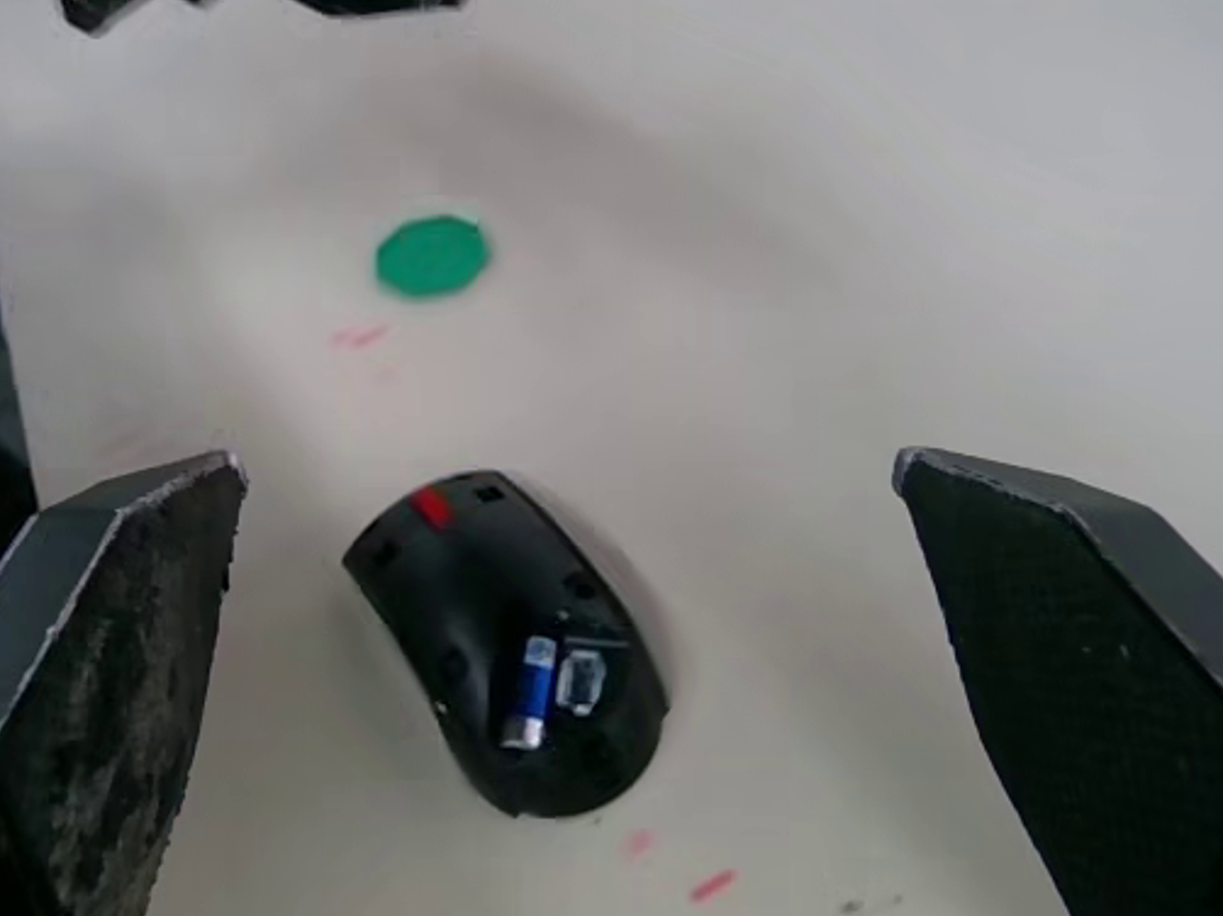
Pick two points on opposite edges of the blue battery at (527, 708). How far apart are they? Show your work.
True size ≈ 2.7 cm
Endpoints: (519, 749), (543, 637)
Size in pixels = √((543 - 519)² + (749 - 637)²) = 115 px
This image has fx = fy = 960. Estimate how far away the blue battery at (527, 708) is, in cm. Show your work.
Depth = focal length · true size / size in pixels = 960 · 2.7 / 115 = 22.5 cm
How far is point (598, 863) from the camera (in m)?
0.225
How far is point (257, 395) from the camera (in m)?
0.350
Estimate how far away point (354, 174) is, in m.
0.433
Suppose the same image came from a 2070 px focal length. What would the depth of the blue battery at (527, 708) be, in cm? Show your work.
Depth = focal length · true size / size in pixels = 2070 · 2.7 / 115 = 48.6 cm
